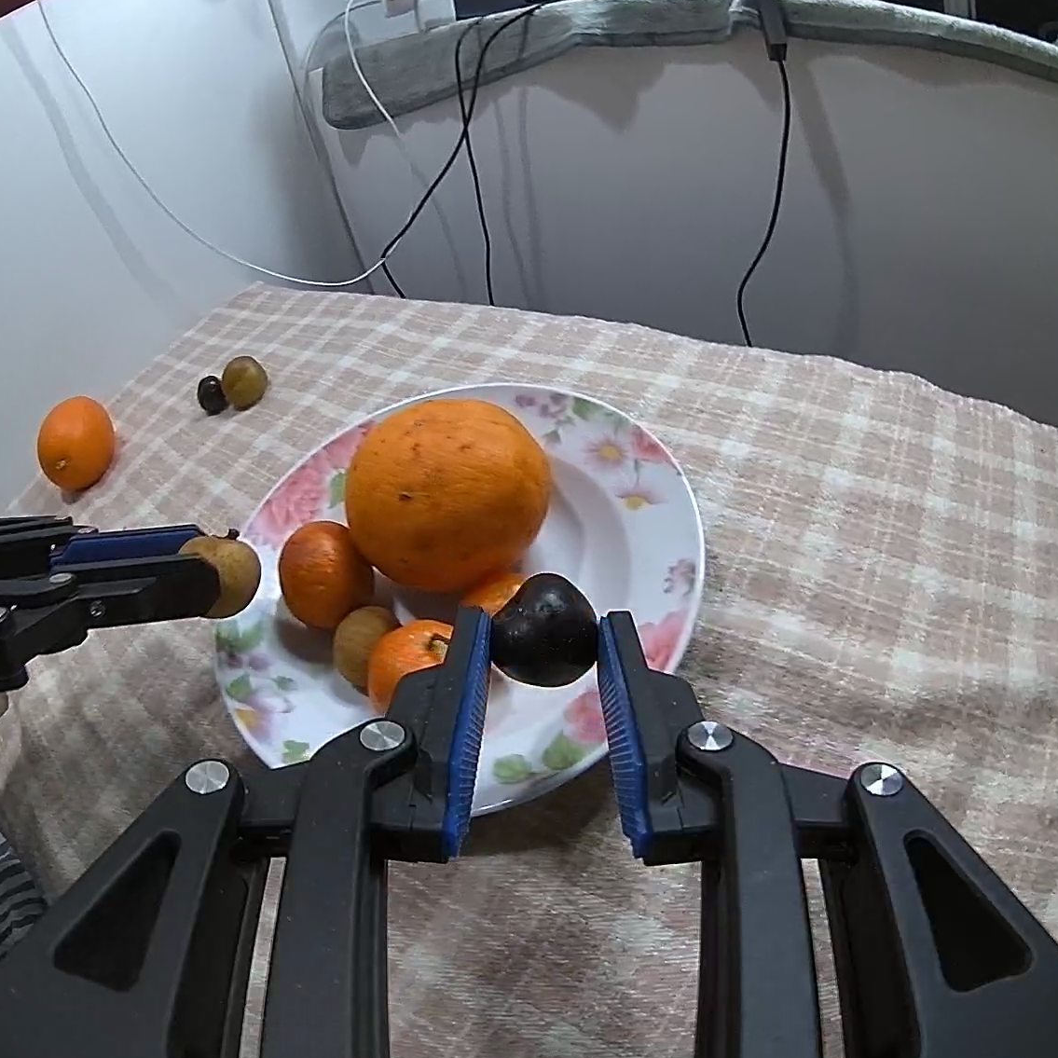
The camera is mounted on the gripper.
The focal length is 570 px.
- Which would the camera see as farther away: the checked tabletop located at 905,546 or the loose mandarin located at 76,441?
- the loose mandarin
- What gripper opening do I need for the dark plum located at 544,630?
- 2.3 centimetres
